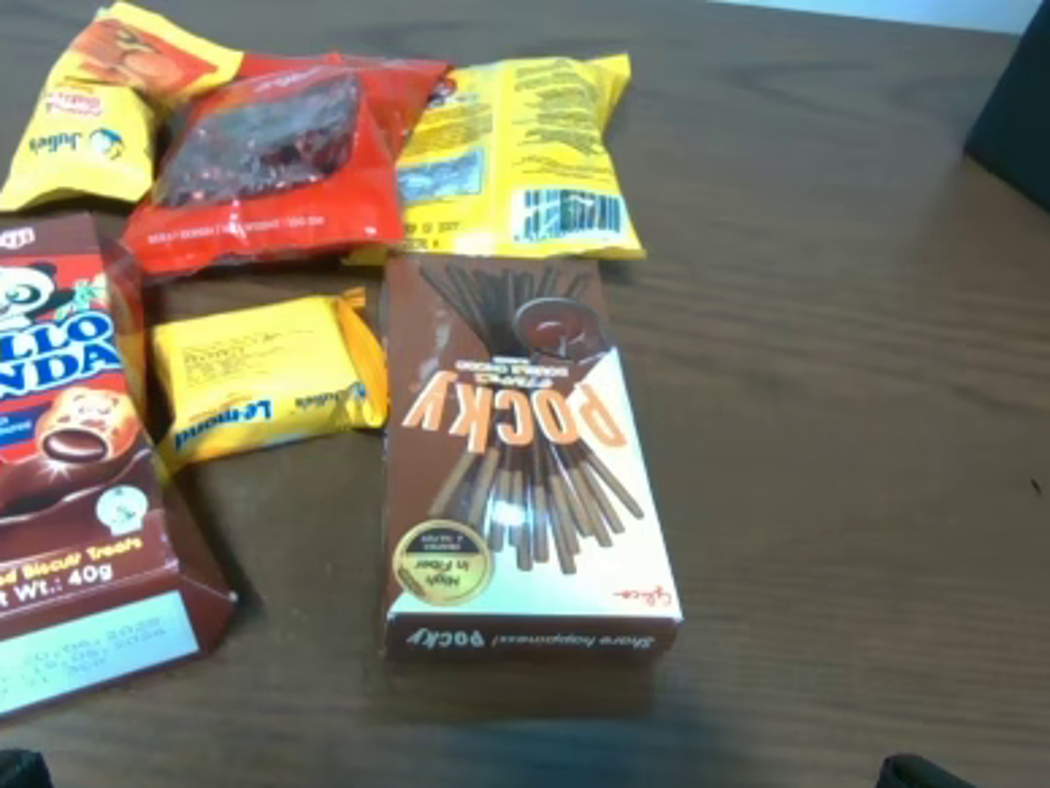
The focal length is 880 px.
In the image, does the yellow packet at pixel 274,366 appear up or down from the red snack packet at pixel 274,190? down
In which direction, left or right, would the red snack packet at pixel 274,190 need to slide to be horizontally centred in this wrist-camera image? right
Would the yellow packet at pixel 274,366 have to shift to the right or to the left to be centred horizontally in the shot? right
